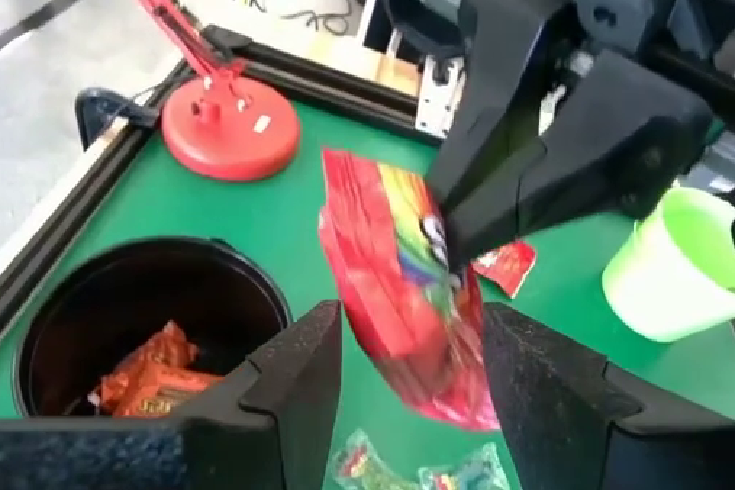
> Listing the red pack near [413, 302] and the black cup by position from left to right, someone accidentally reversed the order. Which ended up first, the black cup or the red pack?
the red pack
> Gripper shoves the black cup sideways, camera view: which way does it go, right or left?
left
> Pulled directly away from the camera, would the red pack lead the way ahead of the black cup?
no
